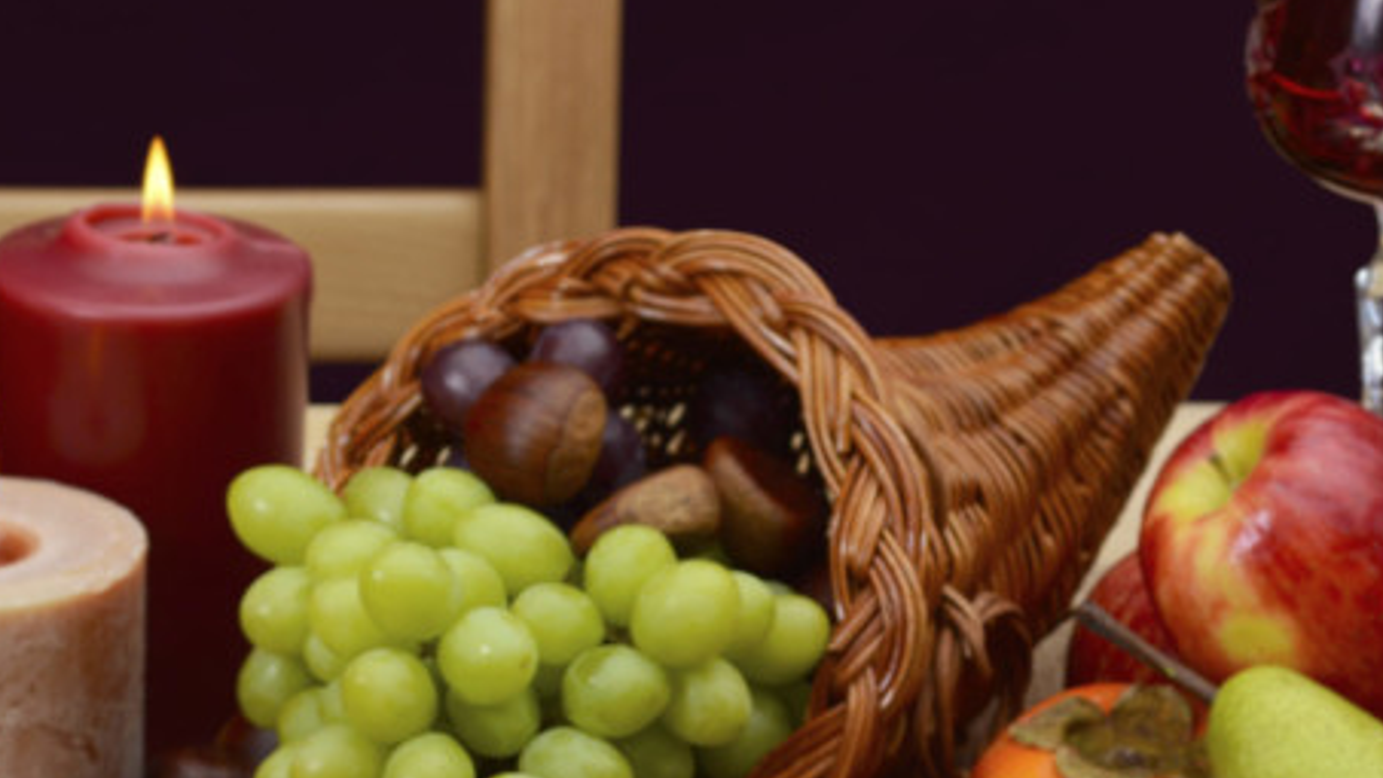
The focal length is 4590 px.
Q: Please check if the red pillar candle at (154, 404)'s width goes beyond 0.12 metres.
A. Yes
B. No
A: B
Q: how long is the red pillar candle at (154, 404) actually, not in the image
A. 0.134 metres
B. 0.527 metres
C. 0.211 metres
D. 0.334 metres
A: A
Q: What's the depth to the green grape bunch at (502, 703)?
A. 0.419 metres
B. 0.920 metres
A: B
